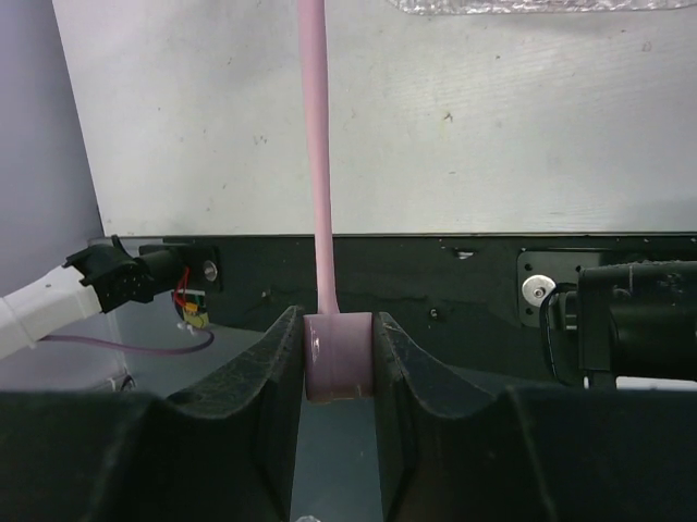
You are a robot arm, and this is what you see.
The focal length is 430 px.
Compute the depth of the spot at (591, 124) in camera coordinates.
0.323 m
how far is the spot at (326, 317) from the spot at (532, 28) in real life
0.317 m
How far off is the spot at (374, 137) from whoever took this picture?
0.432 m
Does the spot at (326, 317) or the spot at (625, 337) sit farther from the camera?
The spot at (625, 337)
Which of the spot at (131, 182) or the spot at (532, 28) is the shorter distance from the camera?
The spot at (532, 28)
